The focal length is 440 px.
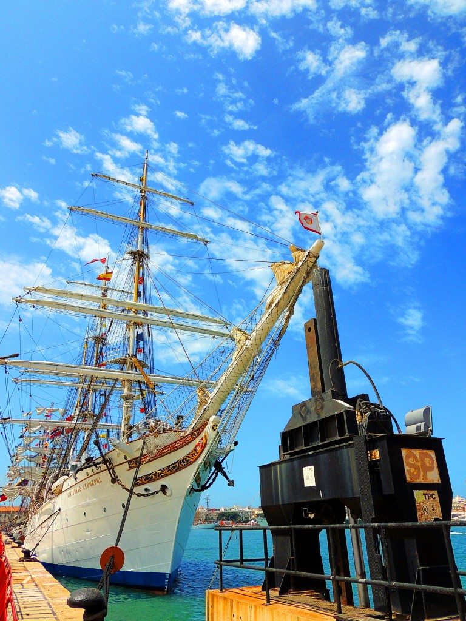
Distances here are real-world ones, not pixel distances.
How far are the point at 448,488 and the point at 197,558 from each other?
46.5m

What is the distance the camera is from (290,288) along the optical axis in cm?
1289

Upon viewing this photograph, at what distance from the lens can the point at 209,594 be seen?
612 cm

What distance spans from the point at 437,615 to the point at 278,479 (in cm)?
250

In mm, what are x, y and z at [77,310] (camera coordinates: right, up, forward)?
(-9463, 18, 27016)

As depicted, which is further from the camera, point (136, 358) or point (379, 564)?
point (136, 358)

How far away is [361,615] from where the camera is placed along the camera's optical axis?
4242mm

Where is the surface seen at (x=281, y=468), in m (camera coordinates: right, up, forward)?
(0.67, -2.21, 6.20)

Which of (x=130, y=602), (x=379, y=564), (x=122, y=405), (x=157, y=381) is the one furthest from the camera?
(x=157, y=381)

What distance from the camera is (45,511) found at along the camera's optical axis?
1103 inches

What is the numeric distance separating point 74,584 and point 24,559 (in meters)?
4.17

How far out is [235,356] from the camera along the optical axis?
15211 millimetres

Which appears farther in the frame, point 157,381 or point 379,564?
point 157,381

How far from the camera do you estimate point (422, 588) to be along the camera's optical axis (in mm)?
3424

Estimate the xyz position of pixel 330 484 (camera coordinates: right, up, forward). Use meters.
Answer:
(1.13, -2.02, 5.16)

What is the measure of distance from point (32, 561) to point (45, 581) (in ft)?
45.0

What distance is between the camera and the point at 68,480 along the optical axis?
909 inches

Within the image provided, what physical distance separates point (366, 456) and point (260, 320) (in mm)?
9531

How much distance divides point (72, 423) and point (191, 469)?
24.8m

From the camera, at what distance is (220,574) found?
6.26 m

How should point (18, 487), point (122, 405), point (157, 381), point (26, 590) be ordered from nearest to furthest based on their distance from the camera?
point (26, 590) < point (122, 405) < point (157, 381) < point (18, 487)

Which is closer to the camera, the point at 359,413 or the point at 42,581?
the point at 359,413

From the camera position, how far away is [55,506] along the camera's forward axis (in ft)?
82.7
